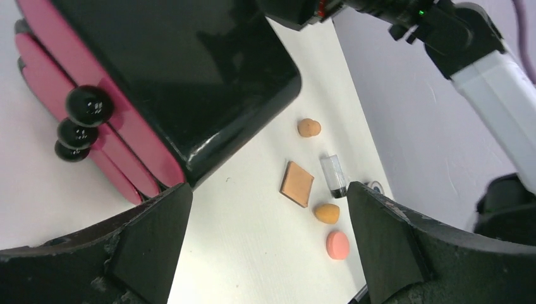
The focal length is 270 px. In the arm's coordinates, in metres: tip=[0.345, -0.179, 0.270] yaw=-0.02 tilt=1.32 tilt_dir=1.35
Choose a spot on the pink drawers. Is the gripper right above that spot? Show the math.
Pink drawers: pixel (133, 161)
Where the gripper would land: (143, 228)
Offset right in the image ≈ -0.044 m
Offset up in the image ≈ 0.046 m
Image right, in the arm's axes = (cos(yaw), sin(yaw)) = (cos(-0.02), sin(-0.02)) = (1.000, -0.020)
Image up, in the arm's axes = (-sin(yaw), cos(yaw)) = (0.020, 1.000)
Move = offset right × image right + offset up × image up = -0.044 × (1.000, -0.020) + 0.046 × (0.020, 1.000) = (-0.043, 0.047) m
Target = tip + move = (0.345, -0.179) + (-0.043, 0.047) = (0.302, -0.132) m
Distance to move = √((-0.043)² + 0.047²) = 0.064 m
Lined up (within 0.02 m)? 0.064 ≥ 0.02, so no
